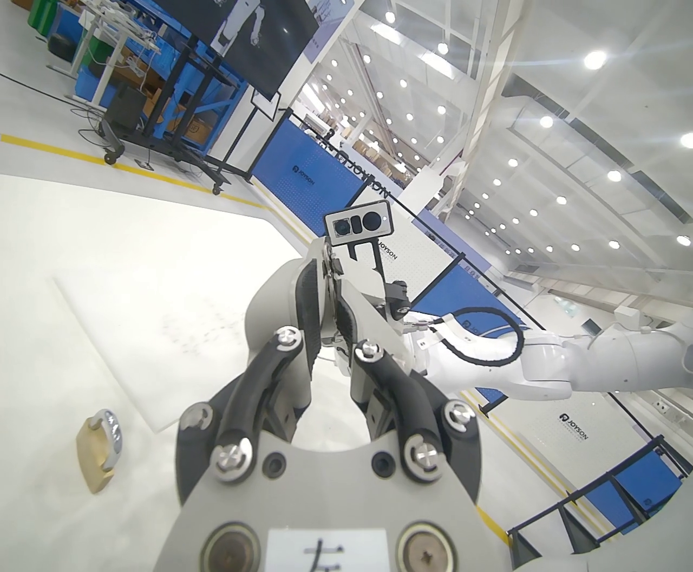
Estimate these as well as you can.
camera depth of the spot at (501, 481)	2.2 m
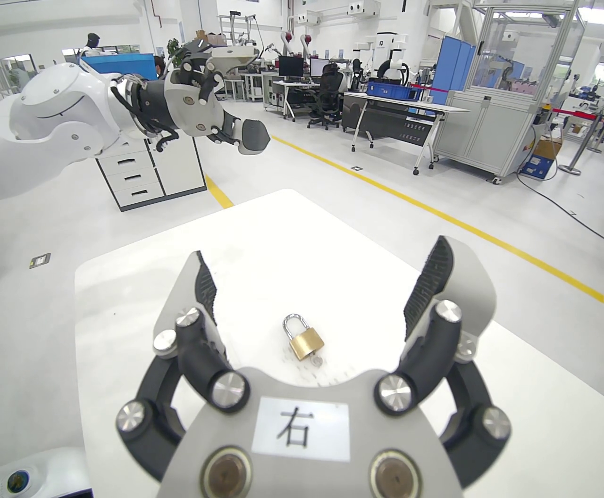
camera depth of the spot at (462, 170)	2.8 m
